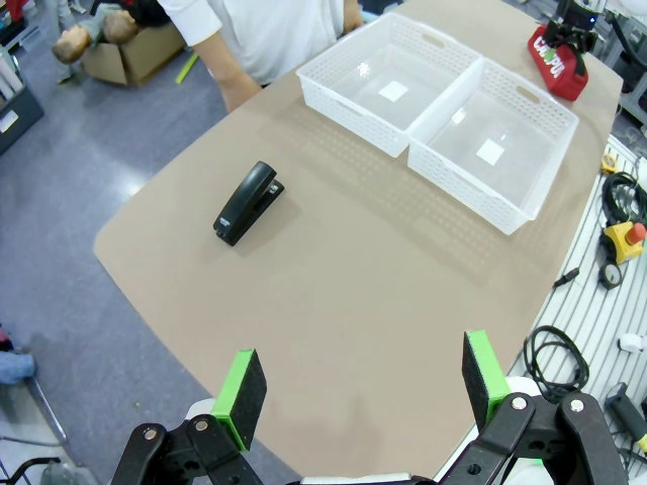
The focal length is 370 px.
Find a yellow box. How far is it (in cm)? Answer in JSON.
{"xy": [622, 237], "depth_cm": 59.6}
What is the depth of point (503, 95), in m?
0.607
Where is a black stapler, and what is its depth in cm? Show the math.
Location: (248, 202)
Opposite edges: (219, 237), (274, 171)
Size in the image = √((274 − 219)² + (237 − 171)²) = 86 px
True size ≈ 11.7 cm
Distance from the camera = focal length × true size / size in the image = 370 × 11.7 / 86 = 50.3 cm
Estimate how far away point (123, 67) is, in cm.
182.3
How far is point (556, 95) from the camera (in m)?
0.652
